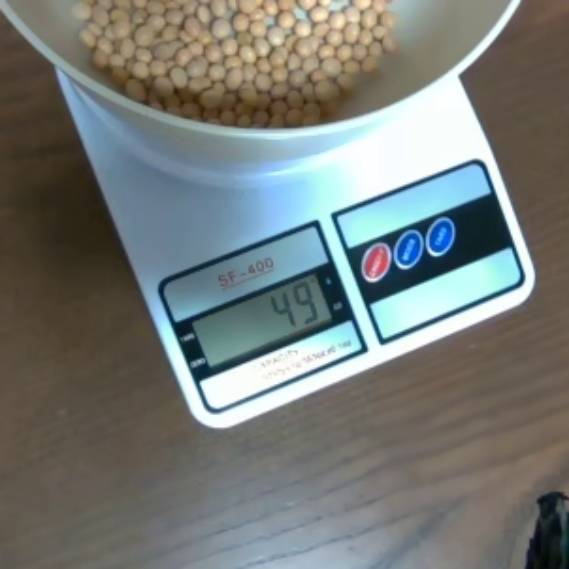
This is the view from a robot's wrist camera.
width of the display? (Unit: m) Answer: 0.019 m.
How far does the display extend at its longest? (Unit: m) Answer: 0.052 m.
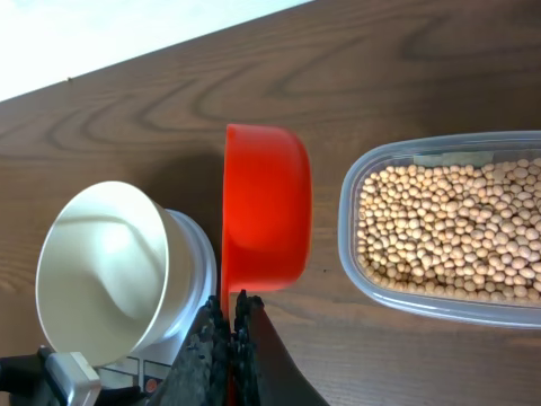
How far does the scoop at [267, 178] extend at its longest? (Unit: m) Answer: 0.048 m.
